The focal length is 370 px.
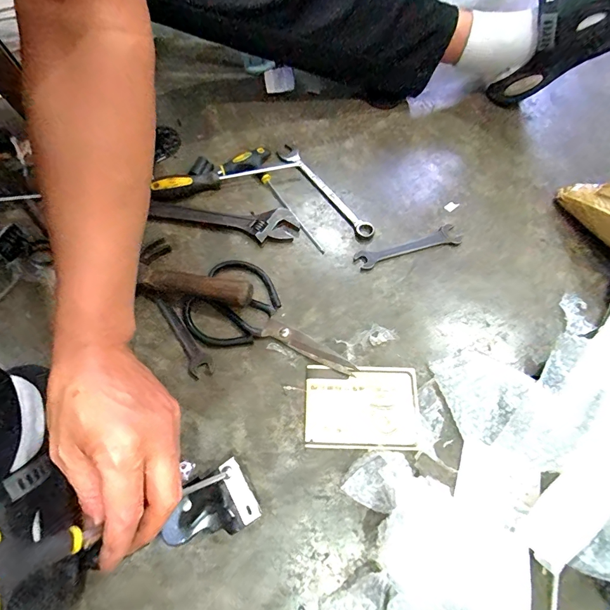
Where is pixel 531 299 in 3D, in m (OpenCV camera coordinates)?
(0.306, -0.007, 0.499)

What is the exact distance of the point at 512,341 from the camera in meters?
0.469

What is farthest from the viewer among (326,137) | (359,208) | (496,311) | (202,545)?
(326,137)

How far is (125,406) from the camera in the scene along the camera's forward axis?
0.814 feet

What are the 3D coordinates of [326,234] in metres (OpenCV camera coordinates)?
(0.030, -0.100, 0.526)

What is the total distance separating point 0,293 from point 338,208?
47.2 centimetres

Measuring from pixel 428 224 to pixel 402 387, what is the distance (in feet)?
0.814

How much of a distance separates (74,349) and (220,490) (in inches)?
7.94

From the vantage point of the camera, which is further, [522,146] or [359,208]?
[522,146]

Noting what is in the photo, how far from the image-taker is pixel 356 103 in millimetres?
640

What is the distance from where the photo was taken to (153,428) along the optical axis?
0.825 feet

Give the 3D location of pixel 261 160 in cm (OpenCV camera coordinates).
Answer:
(-6.8, -22.5, 57.5)

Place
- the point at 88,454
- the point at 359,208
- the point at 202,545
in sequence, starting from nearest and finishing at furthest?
the point at 88,454
the point at 202,545
the point at 359,208

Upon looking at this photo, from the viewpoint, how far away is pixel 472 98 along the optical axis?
0.662m

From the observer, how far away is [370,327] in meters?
0.468

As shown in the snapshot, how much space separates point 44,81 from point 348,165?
42.3cm

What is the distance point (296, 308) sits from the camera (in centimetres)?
47.6

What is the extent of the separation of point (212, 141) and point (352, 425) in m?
0.495

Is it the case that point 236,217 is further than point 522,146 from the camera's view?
No

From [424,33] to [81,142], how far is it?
59.3 cm

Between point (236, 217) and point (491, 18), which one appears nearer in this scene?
point (236, 217)

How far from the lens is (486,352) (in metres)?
0.457

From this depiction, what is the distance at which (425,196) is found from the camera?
569 mm
